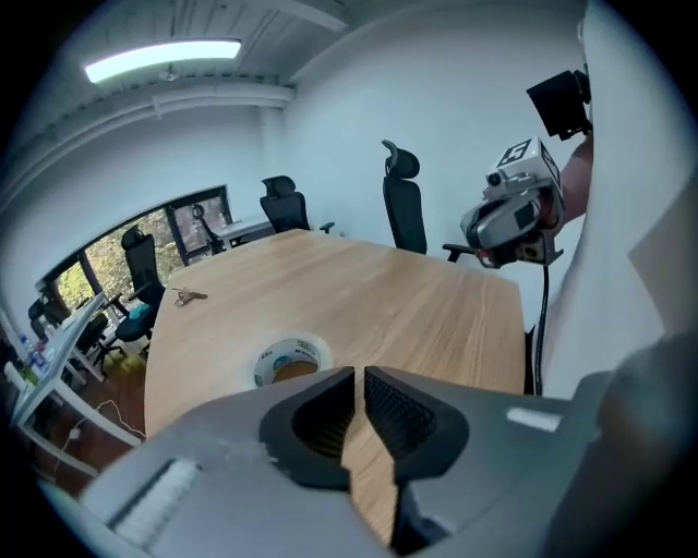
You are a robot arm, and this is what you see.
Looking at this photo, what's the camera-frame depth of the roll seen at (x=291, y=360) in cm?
Approx. 19.1cm
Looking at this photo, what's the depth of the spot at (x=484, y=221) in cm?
Approx. 12.4cm
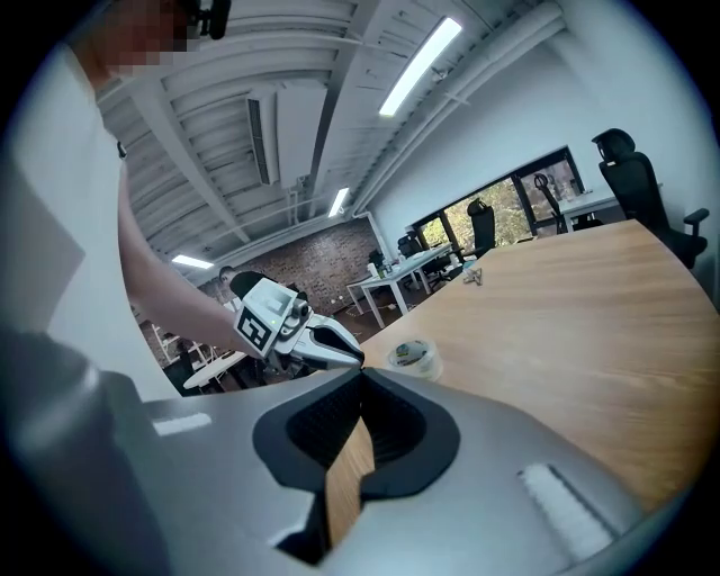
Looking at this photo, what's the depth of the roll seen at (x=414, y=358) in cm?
Approx. 29.6cm
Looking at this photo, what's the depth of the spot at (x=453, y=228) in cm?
Approx. 290.9cm
